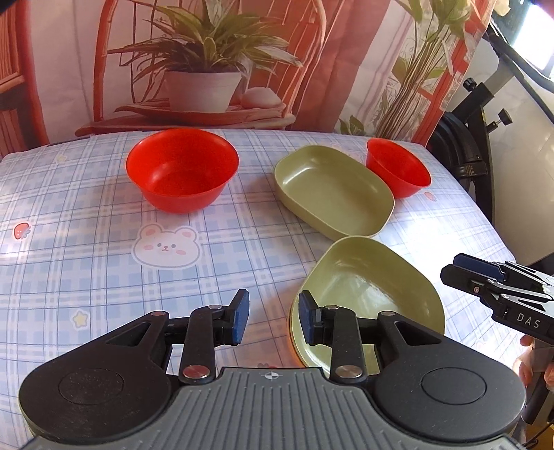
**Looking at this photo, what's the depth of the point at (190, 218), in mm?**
Estimated at 264 millimeters.

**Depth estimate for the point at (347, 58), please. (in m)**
Depth: 0.441 meters.

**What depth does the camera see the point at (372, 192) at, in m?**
About 0.338 meters.

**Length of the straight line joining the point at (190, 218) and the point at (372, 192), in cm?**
That's roughly 24.1 centimeters.

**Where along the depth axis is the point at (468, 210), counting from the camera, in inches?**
It's 16.9 inches away.

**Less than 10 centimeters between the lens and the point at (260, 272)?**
No

